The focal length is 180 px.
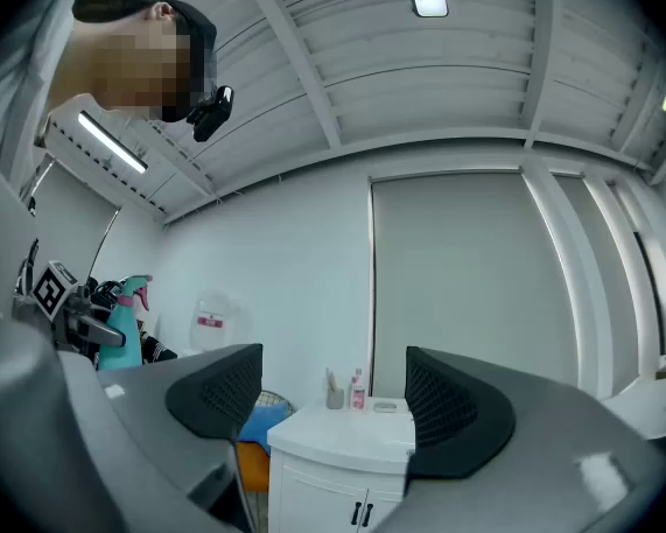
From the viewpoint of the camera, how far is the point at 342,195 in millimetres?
1440

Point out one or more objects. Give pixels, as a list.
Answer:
- spray bottle (130, 320)
- white vanity (342, 468)

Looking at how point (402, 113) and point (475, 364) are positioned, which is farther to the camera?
point (402, 113)

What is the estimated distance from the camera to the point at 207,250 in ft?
6.120

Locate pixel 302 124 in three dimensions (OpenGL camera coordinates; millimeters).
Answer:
(-282, 1340, -1372)

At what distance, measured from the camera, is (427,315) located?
1021mm

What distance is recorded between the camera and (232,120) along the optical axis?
4.236ft

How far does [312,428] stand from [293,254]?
1113 mm

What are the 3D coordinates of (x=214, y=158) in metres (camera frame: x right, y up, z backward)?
(-1.447, 1.325, -1.691)

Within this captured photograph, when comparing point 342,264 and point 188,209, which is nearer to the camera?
point 342,264

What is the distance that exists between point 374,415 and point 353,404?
0.121 m

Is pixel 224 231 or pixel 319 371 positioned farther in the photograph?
pixel 224 231

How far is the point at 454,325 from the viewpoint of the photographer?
3.092ft

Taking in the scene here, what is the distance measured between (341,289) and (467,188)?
4.642 ft

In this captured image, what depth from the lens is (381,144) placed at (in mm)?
1328

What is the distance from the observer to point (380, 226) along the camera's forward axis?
137.6 centimetres

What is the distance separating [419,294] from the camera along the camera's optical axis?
1.088 m

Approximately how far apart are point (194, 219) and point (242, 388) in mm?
3345
